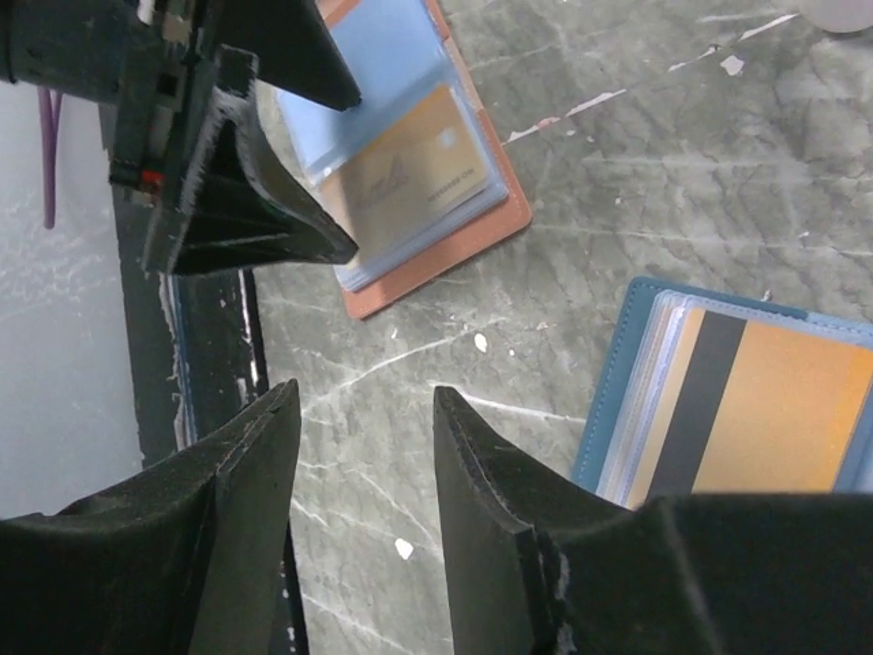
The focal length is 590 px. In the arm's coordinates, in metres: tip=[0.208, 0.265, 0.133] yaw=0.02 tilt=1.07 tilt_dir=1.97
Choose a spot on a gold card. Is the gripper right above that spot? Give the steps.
Gold card: at (416, 171)
Spot straight below the gripper: (538, 389)
Error right in the image ≈ -0.051 m
Error up in the image ≈ 0.099 m
Image right, in the arm's axes = (cos(yaw), sin(yaw)) = (cos(0.02), sin(0.02)) = (1.000, 0.020)
Image up, in the arm's axes = (-sin(yaw), cos(yaw)) = (-0.020, 1.000)
Move = error right × image right + error up × image up = -0.051 × (1.000, 0.020) + 0.099 × (-0.020, 1.000) = (-0.053, 0.098) m
Goal = tip + move = (0.208, 0.265) + (-0.053, 0.098) = (0.155, 0.363) m
Distance to move = √((-0.053)² + 0.098²) = 0.111 m
Lined up (within 0.02 m)? 0.111 ≥ 0.02, so no
